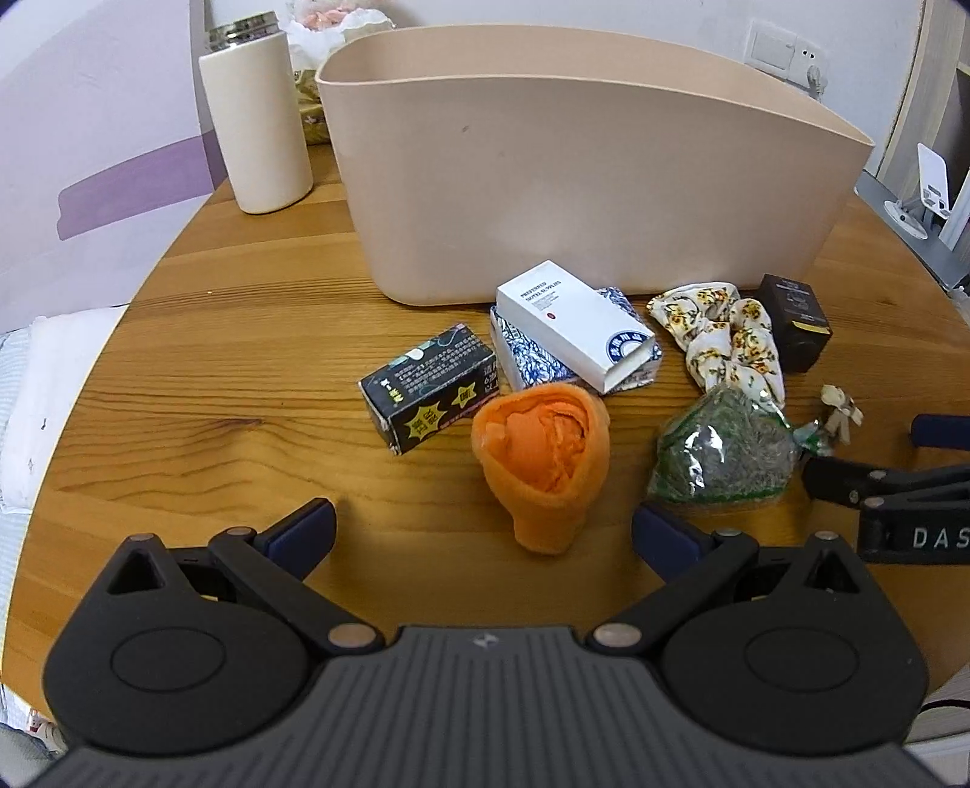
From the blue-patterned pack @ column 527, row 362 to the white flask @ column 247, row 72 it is 26.4 cm.
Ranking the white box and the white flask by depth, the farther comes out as the white flask.
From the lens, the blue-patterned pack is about 17.3 cm away.
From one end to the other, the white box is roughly 6.1 cm.
